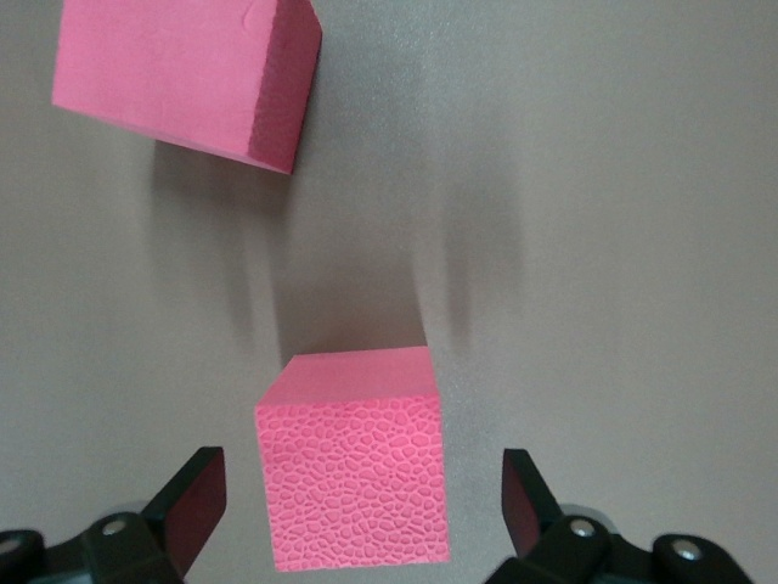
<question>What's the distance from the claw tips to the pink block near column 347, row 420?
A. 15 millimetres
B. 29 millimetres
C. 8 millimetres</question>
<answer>B.</answer>
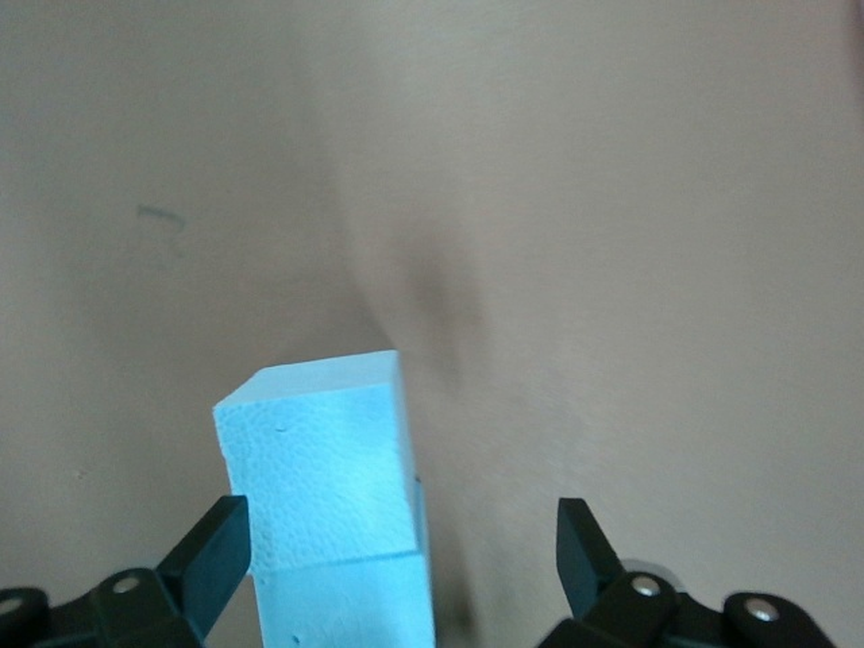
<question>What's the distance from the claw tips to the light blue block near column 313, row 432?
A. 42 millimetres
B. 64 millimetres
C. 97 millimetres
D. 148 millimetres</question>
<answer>A.</answer>
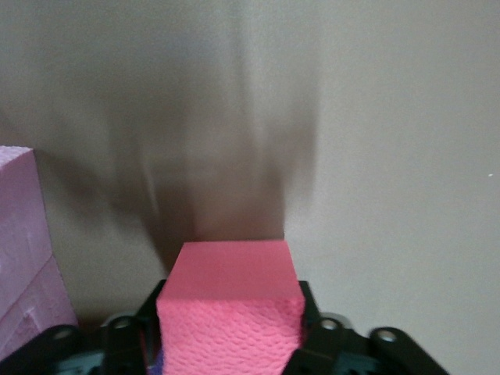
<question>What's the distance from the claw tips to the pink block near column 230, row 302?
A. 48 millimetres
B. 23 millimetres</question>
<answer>A.</answer>
